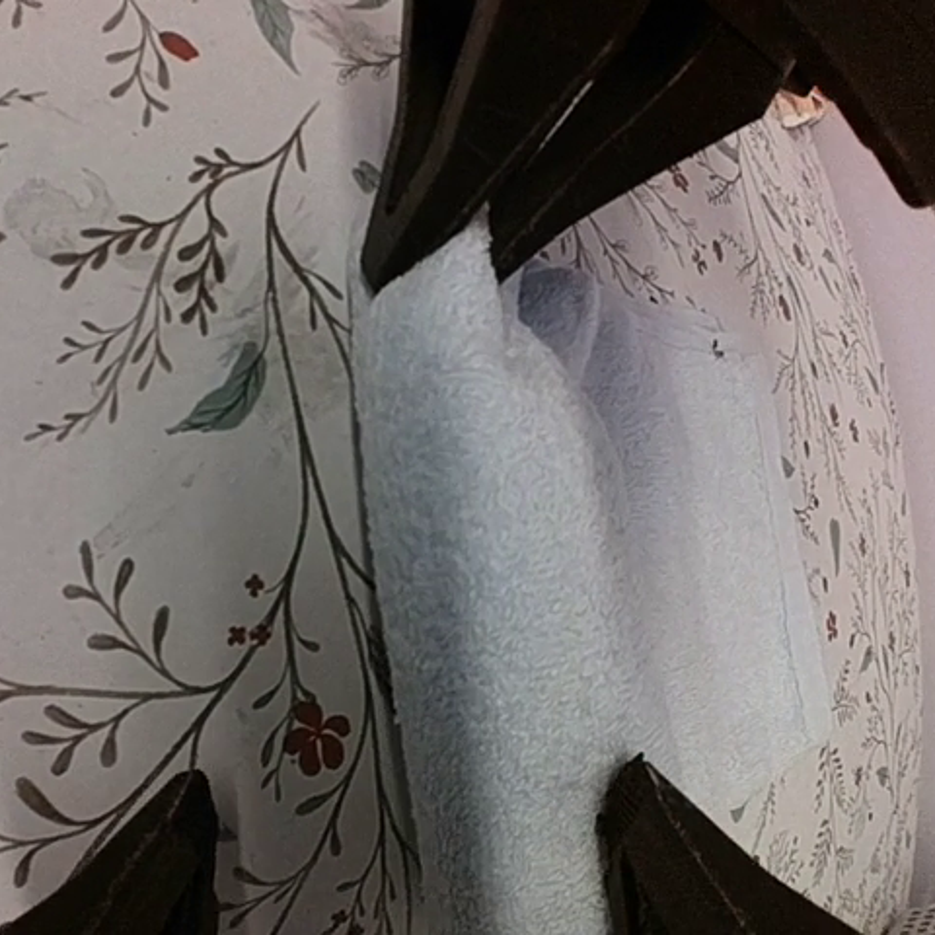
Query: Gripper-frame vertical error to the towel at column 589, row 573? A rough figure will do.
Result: 3 cm up
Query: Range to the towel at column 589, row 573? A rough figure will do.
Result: approx. 10 cm
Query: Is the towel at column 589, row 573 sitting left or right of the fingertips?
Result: right
